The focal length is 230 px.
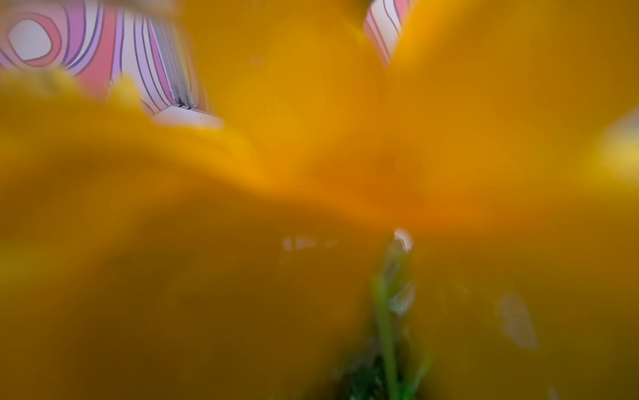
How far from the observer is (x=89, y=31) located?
0.400 m

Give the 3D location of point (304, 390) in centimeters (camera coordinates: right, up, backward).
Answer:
(-0.4, -4.4, -5.8)

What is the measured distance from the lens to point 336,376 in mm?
60

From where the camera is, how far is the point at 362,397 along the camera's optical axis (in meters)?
0.058

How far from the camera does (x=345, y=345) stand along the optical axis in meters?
0.089

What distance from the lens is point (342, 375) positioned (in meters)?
0.061

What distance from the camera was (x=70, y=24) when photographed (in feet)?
1.263

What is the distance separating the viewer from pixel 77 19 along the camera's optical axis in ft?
1.278

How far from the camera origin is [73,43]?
1.279 ft

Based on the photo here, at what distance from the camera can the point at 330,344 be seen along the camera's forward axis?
0.089m
